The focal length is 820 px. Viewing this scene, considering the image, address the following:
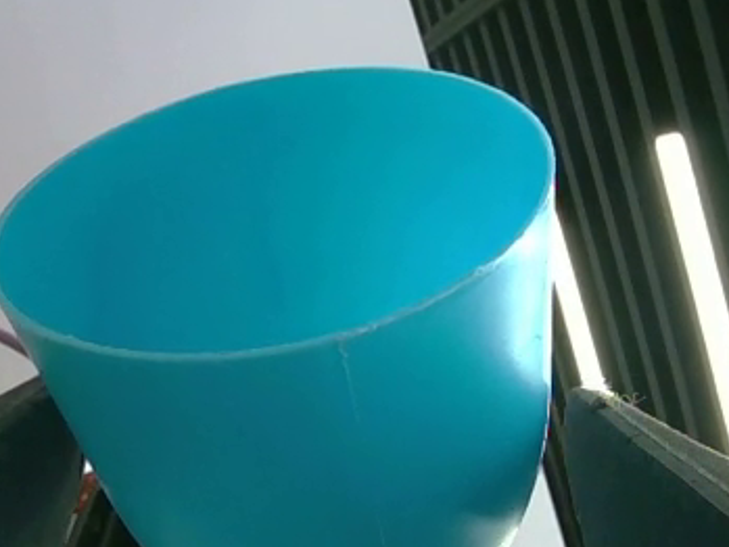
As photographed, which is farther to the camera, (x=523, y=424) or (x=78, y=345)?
(x=523, y=424)

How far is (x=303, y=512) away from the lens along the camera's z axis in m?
0.10

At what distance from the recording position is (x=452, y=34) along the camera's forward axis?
10.734 feet

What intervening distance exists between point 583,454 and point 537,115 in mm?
2839

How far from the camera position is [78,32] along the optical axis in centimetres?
78.9

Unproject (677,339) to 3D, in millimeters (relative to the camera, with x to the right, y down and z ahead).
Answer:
(953, 202, 2521)

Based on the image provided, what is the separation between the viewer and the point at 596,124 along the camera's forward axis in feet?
8.48

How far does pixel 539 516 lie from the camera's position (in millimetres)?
926

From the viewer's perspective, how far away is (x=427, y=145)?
14.7 centimetres

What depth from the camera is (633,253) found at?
262.0 cm

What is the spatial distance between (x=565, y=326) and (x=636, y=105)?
3.318 ft

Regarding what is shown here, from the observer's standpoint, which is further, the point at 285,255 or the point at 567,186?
the point at 567,186

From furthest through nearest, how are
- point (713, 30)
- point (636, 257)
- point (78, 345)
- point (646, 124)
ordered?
point (636, 257) > point (646, 124) > point (713, 30) > point (78, 345)

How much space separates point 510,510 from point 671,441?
2.6 cm

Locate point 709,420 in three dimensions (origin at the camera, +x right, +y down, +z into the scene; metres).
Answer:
(1.043, 0.447, 2.499)

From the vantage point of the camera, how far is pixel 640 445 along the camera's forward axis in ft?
0.38

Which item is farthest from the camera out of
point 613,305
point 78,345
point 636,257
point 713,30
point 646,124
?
point 613,305

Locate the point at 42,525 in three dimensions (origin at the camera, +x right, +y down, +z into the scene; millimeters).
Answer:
(-51, 40, 124)

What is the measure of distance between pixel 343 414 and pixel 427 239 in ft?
0.21

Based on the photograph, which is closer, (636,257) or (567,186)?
(636,257)

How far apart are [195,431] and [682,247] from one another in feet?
7.91

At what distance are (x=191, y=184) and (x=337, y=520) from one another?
74 millimetres

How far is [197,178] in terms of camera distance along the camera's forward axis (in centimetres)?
15.4
